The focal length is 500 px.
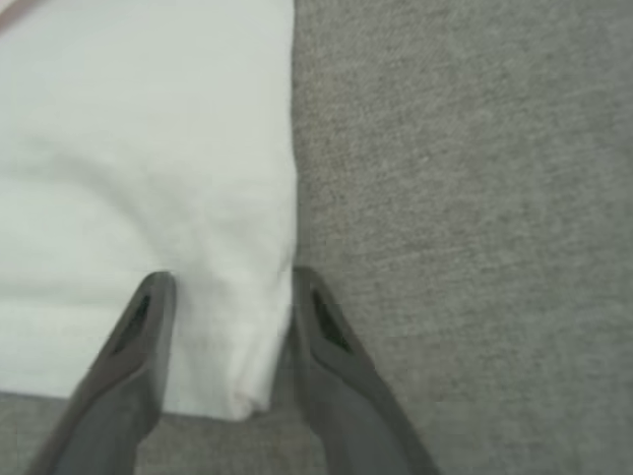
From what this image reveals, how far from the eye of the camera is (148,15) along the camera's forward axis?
0.118 metres

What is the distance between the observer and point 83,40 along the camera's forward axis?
0.383ft

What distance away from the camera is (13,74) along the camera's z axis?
0.374 ft

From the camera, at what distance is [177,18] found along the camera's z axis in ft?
0.389

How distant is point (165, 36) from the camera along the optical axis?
0.386 ft

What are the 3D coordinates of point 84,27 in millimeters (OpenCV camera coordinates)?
(-57, -53, 117)

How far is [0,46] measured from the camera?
0.378 feet

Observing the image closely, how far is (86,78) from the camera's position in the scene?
4.52 inches

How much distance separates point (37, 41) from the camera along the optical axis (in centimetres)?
11.6

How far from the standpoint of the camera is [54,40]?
0.381 ft
